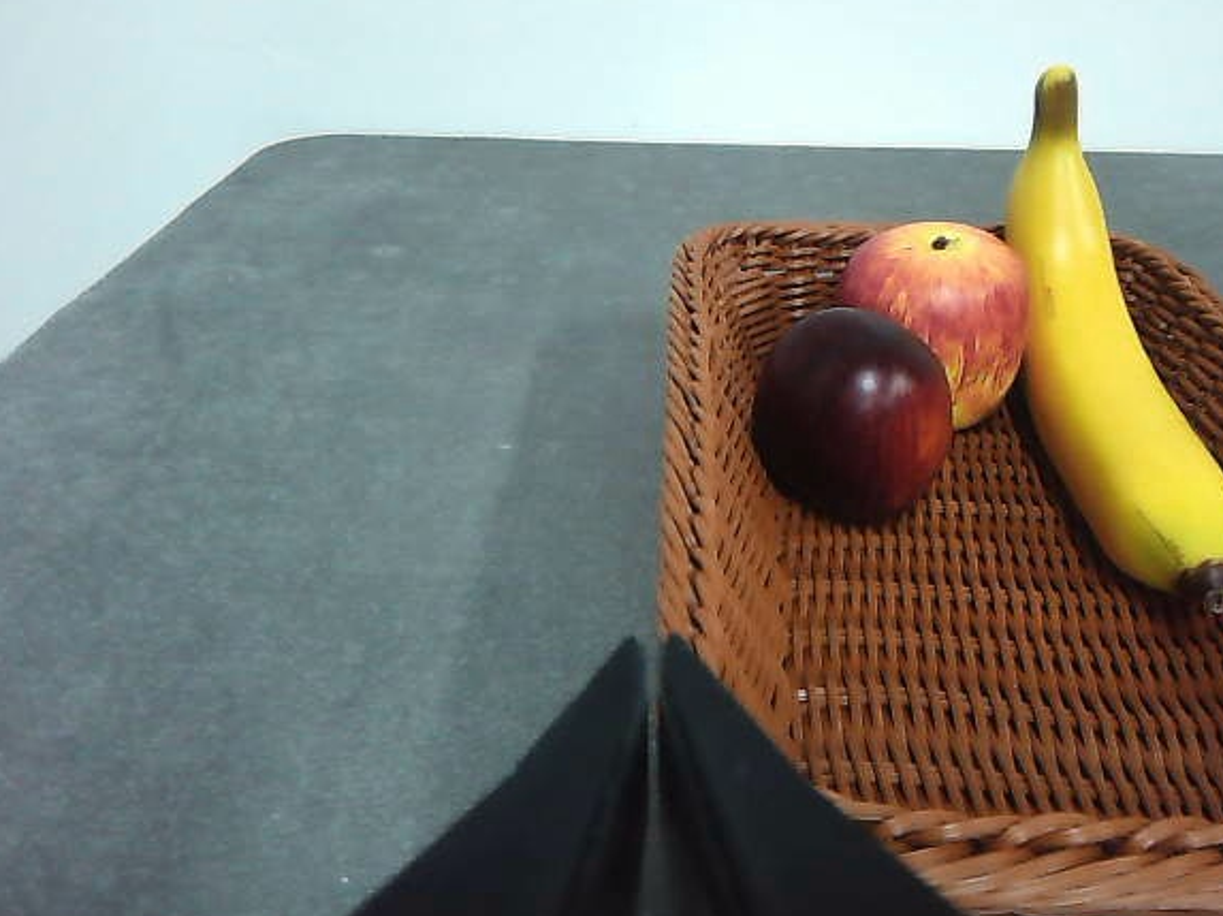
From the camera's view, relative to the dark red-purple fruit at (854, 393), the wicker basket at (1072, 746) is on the right.
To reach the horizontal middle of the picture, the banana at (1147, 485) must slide left.
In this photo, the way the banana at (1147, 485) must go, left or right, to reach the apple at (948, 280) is left.
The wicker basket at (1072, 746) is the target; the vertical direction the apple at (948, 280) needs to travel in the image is down.
